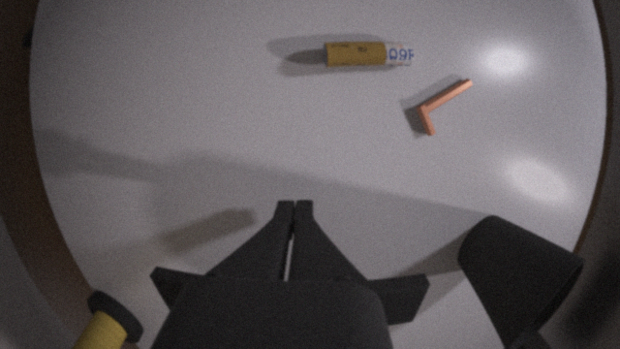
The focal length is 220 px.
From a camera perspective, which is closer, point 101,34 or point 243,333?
point 243,333

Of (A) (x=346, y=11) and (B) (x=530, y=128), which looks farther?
(B) (x=530, y=128)

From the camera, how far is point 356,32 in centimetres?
11.0

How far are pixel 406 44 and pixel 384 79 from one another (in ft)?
0.084

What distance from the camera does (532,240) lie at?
0.101 metres

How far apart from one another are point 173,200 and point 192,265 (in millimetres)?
58

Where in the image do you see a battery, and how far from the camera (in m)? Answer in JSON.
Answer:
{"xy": [367, 53], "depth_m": 0.102}

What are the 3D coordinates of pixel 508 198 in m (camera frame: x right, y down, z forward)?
(0.190, 0.023, 0.154)

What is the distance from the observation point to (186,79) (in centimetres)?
11.2

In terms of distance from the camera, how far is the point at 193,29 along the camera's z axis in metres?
0.103

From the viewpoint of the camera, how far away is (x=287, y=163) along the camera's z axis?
0.132 m

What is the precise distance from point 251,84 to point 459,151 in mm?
147

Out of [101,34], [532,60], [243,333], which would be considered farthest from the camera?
[532,60]

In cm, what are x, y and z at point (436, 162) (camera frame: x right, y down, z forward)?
(8.8, -0.8, 13.8)

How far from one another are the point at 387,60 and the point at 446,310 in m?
0.271

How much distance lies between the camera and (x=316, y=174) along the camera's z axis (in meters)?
0.136

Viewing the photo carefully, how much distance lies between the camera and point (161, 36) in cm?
10.1

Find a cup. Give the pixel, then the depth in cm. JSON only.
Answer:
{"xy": [516, 275], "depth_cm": 9.3}

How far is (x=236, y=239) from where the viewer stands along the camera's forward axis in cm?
14.7

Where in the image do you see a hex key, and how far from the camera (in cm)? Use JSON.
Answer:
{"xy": [439, 101], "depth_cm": 11.9}
